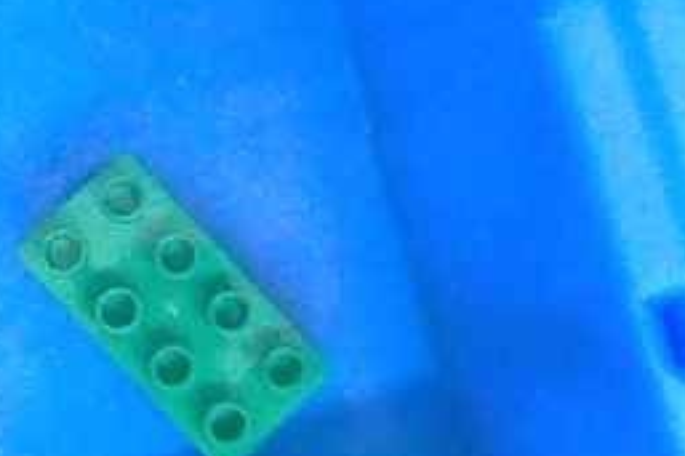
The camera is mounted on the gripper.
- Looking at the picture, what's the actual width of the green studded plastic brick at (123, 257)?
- 0.030 meters
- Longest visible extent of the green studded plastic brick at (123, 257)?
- 0.064 meters
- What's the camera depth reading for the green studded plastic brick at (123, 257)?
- 0.218 meters
